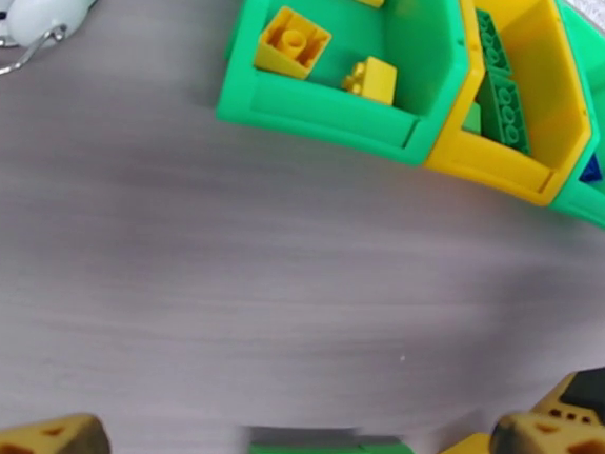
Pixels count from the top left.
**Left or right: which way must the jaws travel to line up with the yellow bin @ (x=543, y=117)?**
Right.

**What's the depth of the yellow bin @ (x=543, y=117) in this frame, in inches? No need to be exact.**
Approx. 11 in.

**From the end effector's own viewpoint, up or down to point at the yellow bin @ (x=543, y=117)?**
Up.

